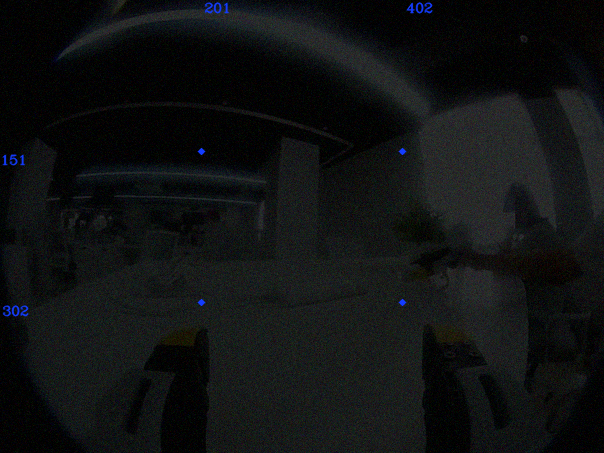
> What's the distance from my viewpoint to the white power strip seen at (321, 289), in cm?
The photo places the white power strip seen at (321, 289) at a depth of 37.7 cm.
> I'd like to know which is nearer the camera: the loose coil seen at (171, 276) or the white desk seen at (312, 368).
Of the white desk seen at (312, 368) and the loose coil seen at (171, 276), the one nearer the lens is the white desk.
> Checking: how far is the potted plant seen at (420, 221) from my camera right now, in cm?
The estimated depth of the potted plant seen at (420, 221) from the camera is 91.2 cm.
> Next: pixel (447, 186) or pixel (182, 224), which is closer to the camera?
Of pixel (447, 186) and pixel (182, 224), nearest the camera position is pixel (447, 186).
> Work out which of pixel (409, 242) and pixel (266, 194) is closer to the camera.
In this photo, of pixel (409, 242) and pixel (266, 194), the one closer to the camera is pixel (409, 242).
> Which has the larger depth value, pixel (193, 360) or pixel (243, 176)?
Of pixel (193, 360) and pixel (243, 176), the one farther from the camera is pixel (243, 176).
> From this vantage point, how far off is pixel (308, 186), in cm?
From the viewpoint of this photo, pixel (308, 186) is 327.8 cm away.
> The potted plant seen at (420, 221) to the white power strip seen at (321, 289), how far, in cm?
The white power strip seen at (321, 289) lies at a distance from the potted plant seen at (420, 221) of about 78.4 cm.
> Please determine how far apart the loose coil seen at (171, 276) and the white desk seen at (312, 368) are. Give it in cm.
The 3D distance between the loose coil seen at (171, 276) and the white desk seen at (312, 368) comes to 36.4 cm.
